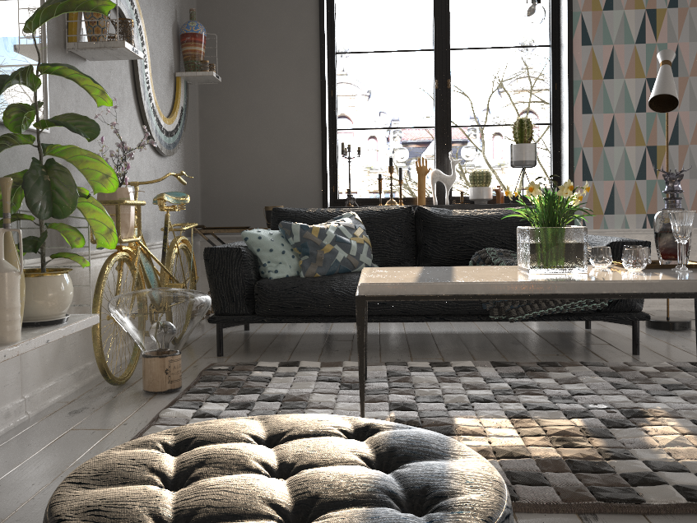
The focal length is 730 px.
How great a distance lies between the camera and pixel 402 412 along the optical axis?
106 inches

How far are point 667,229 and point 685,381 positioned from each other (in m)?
0.67

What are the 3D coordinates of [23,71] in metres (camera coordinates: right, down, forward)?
(-1.05, -0.61, 2.30)

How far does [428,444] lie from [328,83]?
15.2ft

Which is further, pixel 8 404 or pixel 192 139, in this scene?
pixel 192 139

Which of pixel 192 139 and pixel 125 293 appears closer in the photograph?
pixel 125 293

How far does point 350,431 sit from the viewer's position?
4.63ft

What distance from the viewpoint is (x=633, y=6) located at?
17.3 feet

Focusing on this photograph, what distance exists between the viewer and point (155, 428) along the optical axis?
8.25 feet

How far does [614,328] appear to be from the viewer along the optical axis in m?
4.61

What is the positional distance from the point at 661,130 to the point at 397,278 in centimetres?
351

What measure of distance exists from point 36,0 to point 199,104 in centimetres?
265

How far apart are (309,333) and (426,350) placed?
89 cm

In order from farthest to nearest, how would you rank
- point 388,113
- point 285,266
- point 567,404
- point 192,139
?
point 388,113 > point 192,139 > point 285,266 > point 567,404

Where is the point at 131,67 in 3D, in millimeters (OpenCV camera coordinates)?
(-1201, -1076, 3945)

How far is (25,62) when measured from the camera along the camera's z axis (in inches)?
106

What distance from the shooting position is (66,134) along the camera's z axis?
310 centimetres

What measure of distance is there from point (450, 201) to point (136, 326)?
10.5 ft

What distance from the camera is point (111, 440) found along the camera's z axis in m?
2.44

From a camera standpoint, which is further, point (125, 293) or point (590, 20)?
point (590, 20)

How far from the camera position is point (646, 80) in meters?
5.29

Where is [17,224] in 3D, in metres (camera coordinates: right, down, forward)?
(-1.24, -0.14, 2.67)

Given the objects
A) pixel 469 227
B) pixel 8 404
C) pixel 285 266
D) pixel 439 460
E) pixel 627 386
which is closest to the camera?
pixel 439 460
